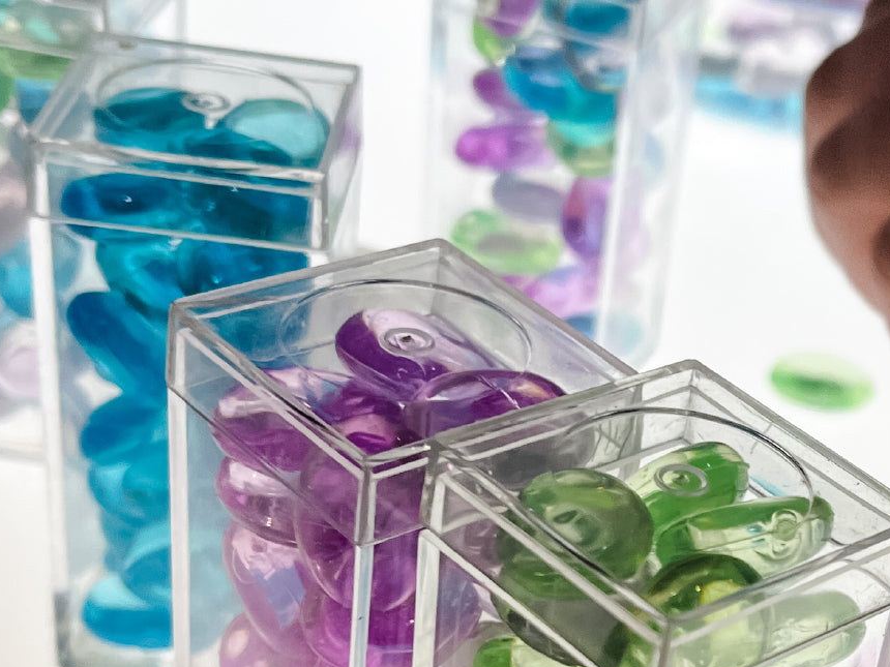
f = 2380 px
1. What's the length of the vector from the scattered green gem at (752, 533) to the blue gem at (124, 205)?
9.8 cm
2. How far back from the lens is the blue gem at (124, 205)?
28.7 cm
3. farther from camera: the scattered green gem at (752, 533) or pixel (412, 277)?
Pixel (412, 277)
